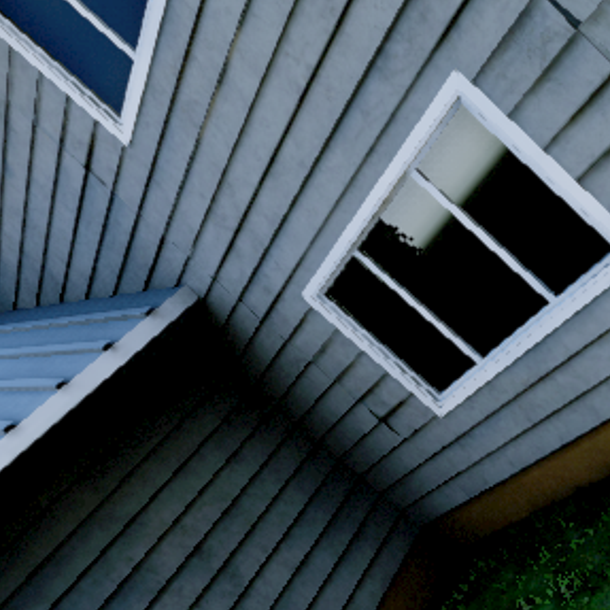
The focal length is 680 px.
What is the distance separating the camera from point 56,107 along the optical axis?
18.0 feet

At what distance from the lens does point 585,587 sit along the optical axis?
3720 mm

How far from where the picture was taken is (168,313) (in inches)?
220

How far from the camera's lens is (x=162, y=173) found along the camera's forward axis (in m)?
5.28

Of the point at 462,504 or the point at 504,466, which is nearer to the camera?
the point at 504,466

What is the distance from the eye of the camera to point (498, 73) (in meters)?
3.64

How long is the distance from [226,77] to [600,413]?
3.15 m

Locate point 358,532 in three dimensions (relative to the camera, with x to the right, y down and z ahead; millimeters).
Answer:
(466, 1999, 5650)

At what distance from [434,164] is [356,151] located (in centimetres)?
48

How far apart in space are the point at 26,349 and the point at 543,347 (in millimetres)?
4160

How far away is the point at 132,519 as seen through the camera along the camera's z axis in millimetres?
4972

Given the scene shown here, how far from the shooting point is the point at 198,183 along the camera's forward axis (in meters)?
5.14

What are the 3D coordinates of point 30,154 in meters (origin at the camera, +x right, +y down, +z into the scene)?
(-2.16, -1.12, 5.98)

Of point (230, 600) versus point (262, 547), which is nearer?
point (230, 600)

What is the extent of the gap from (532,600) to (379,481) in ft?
6.33

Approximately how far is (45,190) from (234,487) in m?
2.92

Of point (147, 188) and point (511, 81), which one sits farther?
point (147, 188)

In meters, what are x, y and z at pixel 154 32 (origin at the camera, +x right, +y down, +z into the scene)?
(-0.90, -1.58, 4.66)

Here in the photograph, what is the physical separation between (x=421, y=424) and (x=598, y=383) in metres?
1.46

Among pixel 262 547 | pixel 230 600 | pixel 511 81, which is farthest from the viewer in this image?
pixel 262 547

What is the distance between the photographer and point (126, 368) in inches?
211

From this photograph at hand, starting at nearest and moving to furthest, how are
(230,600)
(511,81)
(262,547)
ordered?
(511,81) < (230,600) < (262,547)

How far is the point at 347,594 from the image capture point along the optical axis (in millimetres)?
5253
